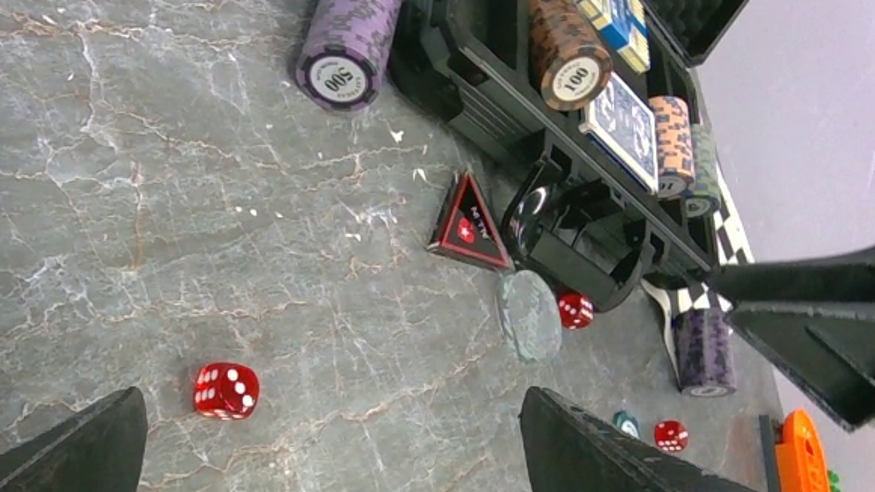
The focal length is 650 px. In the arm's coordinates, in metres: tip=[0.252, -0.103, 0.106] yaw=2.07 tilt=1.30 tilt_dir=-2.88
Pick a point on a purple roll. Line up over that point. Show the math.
Purple roll: pixel (341, 67)
Spot straight below the gripper: (142, 448)
Offset right in the picture ≈ 0.064 m
Offset up in the picture ≈ 0.174 m
Picture right, in the arm's axes = (cos(yaw), sin(yaw)) = (cos(2.07), sin(2.07)) = (-0.479, 0.878)
Picture up, in the arm's axes = (-sin(yaw), cos(yaw)) = (-0.878, -0.479)
Move = offset right * picture right + offset up * picture up = 0.064 * (-0.479, 0.878) + 0.174 * (-0.878, -0.479) = (-0.183, -0.027) m
Target = tip + move = (0.252, -0.103) + (-0.183, -0.027) = (0.069, -0.130) m
Length of the move = sqrt((-0.183)^2 + (-0.027)^2) = 0.185 m
Lined up before moving (within 0.02 m)? 0.185 >= 0.02, so no
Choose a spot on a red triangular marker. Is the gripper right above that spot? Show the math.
Red triangular marker: pixel (465, 234)
Spot straight below the gripper: (142, 448)
Offset right in the picture ≈ 0.174 m
Offset up in the picture ≈ 0.133 m
Picture right, in the arm's axes = (cos(yaw), sin(yaw)) = (cos(2.07), sin(2.07)) = (-0.479, 0.878)
Picture up, in the arm's axes = (-sin(yaw), cos(yaw)) = (-0.878, -0.479)
Move = offset right * picture right + offset up * picture up = 0.174 * (-0.479, 0.878) + 0.133 * (-0.878, -0.479) = (-0.200, 0.089) m
Target = tip + move = (0.252, -0.103) + (-0.200, 0.089) = (0.052, -0.014) m
Length of the move = sqrt((-0.200)^2 + 0.089^2) = 0.219 m
Lined up (within 0.02 m)? 0.219 >= 0.02, so no
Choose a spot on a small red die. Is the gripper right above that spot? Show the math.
Small red die: pixel (572, 302)
Spot straight below the gripper: (142, 448)
Offset right in the picture ≈ 0.283 m
Offset up in the picture ≈ 0.119 m
Picture right, in the arm's axes = (cos(yaw), sin(yaw)) = (cos(2.07), sin(2.07)) = (-0.479, 0.878)
Picture up, in the arm's axes = (-sin(yaw), cos(yaw)) = (-0.878, -0.479)
Move = offset right * picture right + offset up * picture up = 0.283 * (-0.479, 0.878) + 0.119 * (-0.878, -0.479) = (-0.240, 0.191) m
Target = tip + move = (0.252, -0.103) + (-0.240, 0.191) = (0.012, 0.088) m
Length of the move = sqrt((-0.240)^2 + 0.191^2) = 0.307 m
Lined up (within 0.02 m)? 0.307 >= 0.02, so no
